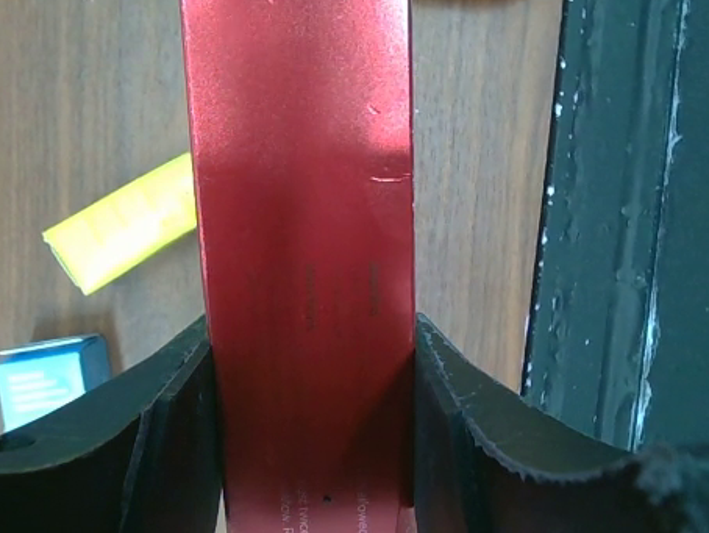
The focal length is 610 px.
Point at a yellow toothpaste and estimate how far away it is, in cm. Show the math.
Position in the image: (136, 221)
Endpoints: (114, 193), (150, 255)
Size in the image = sqrt((150 - 114)^2 + (255 - 193)^2) = 72 px
Actual size: about 3.0 cm
Distance = focal length * actual size / size in the image = 610 * 3.0 / 72 = 25.4 cm
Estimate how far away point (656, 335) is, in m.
0.317
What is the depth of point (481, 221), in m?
0.314
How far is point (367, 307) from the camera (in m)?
0.115
